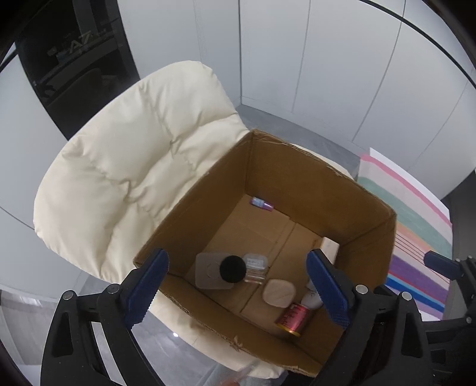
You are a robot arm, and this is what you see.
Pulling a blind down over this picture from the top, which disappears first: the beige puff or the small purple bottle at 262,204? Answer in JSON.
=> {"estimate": "the small purple bottle"}
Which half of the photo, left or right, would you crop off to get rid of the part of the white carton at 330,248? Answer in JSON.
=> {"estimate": "right"}
